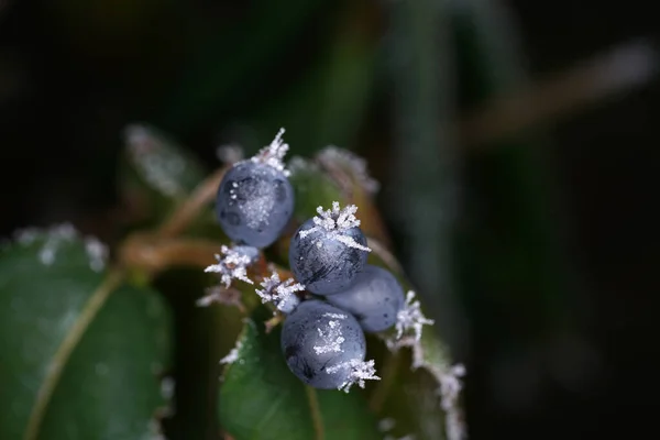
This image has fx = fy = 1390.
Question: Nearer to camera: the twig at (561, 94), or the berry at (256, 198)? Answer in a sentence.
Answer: It's the berry.

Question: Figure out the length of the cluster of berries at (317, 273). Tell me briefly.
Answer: 1.8cm, roughly.

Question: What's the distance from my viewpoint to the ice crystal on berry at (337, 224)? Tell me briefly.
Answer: 9.4cm, roughly.

